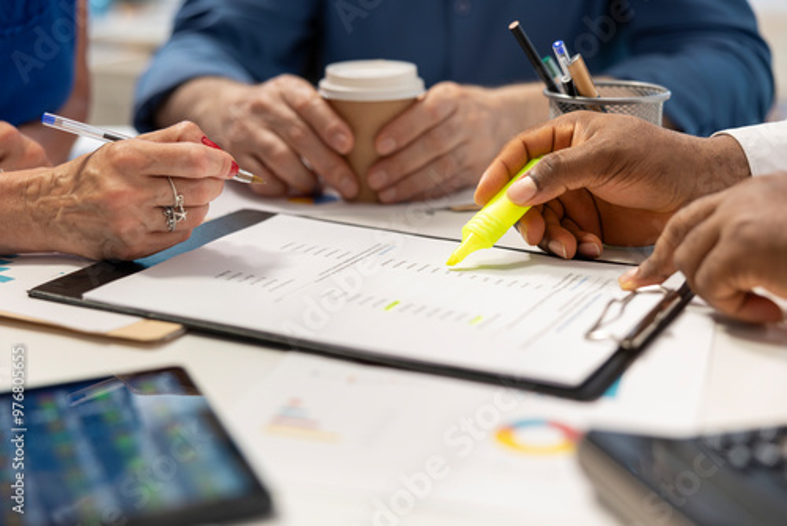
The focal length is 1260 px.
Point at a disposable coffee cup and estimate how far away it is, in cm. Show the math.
Pixel: (369, 104)
Endpoints: (353, 199), (376, 60)
Size in pixels = √((376 - 353)² + (199 - 60)²) = 141 px
Real size ≈ 9.8 cm
Depth = focal length · real size / size in pixels = 1260 · 9.8 / 141 = 87.6 cm
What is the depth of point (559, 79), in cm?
83.3
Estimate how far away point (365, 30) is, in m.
1.171
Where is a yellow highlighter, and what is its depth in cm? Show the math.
Pixel: (491, 221)
Endpoints: (452, 265), (540, 158)
Size in pixels = √((540 - 452)² + (265 - 158)²) = 139 px
Real size ≈ 8.2 cm
Depth = focal length · real size / size in pixels = 1260 · 8.2 / 139 = 74.3 cm
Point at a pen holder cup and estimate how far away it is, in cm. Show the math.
Pixel: (616, 100)
Endpoints: (550, 101), (669, 96)
Size in pixels = √((669 - 550)² + (101 - 96)²) = 119 px
Real size ≈ 7.7 cm
Depth = focal length · real size / size in pixels = 1260 · 7.7 / 119 = 81.5 cm
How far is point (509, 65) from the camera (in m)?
1.172
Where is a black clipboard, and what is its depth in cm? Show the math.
Pixel: (284, 342)
Endpoints: (33, 290), (628, 361)
Size in pixels = √((628 - 33)² + (361 - 290)²) = 599 px
Real size ≈ 32.3 cm
Depth = focal length · real size / size in pixels = 1260 · 32.3 / 599 = 67.9 cm
